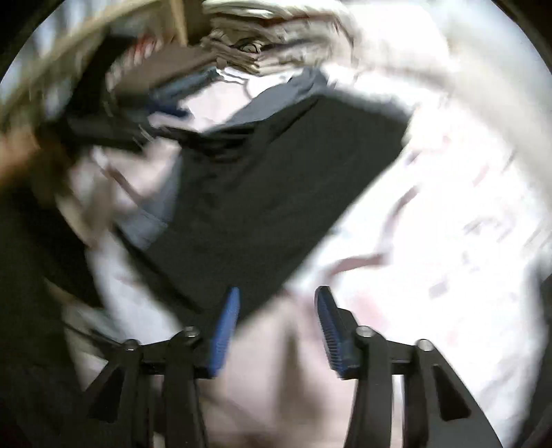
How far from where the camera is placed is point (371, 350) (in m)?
0.061

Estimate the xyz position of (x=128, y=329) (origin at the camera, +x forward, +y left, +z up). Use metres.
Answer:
(0.142, 0.136, -0.086)

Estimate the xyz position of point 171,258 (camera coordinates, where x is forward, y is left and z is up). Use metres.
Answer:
(0.162, 0.090, -0.020)

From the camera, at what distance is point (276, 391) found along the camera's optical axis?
0.126 meters

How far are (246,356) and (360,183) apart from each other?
0.190 m

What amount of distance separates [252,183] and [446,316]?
23.3cm

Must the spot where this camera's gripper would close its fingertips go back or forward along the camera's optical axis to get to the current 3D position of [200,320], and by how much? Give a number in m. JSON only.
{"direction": "back", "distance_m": 0.047}

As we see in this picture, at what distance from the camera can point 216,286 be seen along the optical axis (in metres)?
0.152

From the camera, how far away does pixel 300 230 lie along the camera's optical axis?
17.6 cm

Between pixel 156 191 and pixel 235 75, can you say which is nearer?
pixel 156 191

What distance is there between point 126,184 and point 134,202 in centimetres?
3.6

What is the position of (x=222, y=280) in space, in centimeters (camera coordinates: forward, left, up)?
(15.4, 4.3, -3.4)

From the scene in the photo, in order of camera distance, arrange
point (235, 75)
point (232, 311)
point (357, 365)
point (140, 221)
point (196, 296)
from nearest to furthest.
point (357, 365) → point (232, 311) → point (196, 296) → point (140, 221) → point (235, 75)

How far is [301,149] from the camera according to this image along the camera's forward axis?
0.210 m

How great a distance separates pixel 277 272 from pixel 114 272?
0.165 meters

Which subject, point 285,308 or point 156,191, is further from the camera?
point 156,191

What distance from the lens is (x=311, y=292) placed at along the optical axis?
0.158 meters

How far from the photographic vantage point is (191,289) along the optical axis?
0.153 m

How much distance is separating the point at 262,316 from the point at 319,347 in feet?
0.162

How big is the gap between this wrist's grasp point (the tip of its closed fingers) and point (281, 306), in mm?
30

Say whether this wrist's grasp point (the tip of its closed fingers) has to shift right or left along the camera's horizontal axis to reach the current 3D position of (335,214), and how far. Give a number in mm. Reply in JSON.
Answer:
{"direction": "right", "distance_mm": 50}

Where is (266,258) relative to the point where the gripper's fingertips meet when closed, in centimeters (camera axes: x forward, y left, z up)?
(3.6, 1.1, 1.8)

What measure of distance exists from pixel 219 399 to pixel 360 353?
123mm

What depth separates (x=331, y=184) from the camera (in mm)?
196

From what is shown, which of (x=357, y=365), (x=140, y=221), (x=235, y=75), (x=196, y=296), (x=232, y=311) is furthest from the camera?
(x=235, y=75)

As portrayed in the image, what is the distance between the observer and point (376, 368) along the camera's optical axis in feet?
0.167

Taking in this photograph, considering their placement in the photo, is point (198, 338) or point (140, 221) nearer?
point (198, 338)
